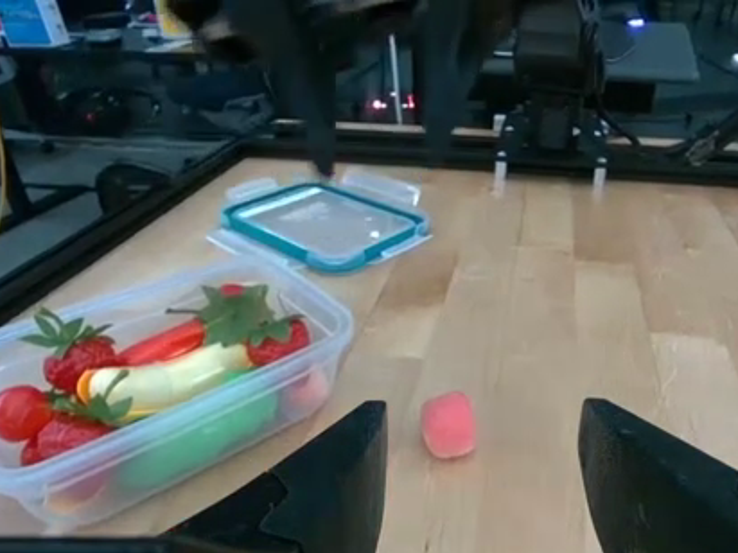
Input: If you trim the photo inward from its left edge, which gets cut off first, the tupperware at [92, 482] or the strawberry at [281, 338]?
Output: the tupperware
Input: For a person standing opposite the camera and facing it, which side of the tupperware is the strawberry at [281, 338] on from their point of view, right or left?
Output: left
Input: Viewing this image upside down (turned, not mirrored), which side of the pink ball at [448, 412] is the small red fruit at [20, 413] on, right or left?
Output: right
Input: If sunlight bounced off a mirror at the small red fruit at [20, 413] and landed on the pink ball, which way in the frame would the reflected light travel, right or left?
Output: right
